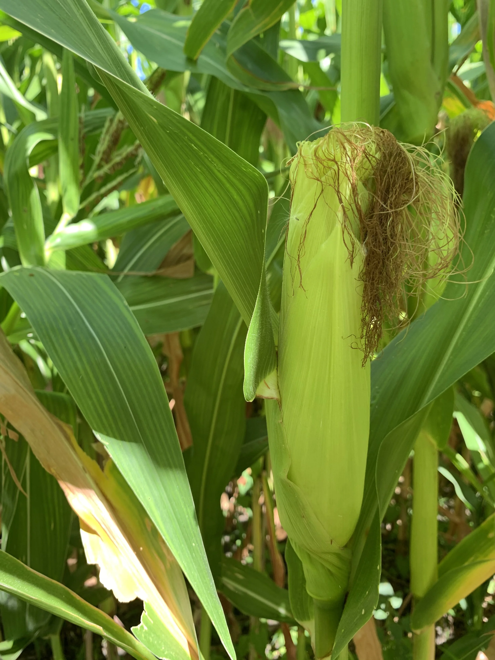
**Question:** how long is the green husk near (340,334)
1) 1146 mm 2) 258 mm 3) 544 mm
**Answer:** 2

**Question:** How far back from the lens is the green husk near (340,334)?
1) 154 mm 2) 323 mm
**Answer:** 2

